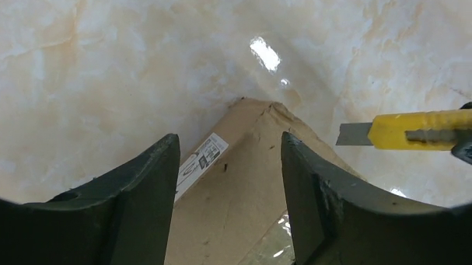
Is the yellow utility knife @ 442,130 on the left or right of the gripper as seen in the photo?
right

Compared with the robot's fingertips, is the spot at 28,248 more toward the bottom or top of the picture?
bottom

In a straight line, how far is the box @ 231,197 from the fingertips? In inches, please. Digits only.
1.7

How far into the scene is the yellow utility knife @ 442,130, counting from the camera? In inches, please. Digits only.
5.4

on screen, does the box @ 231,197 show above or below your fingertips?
below

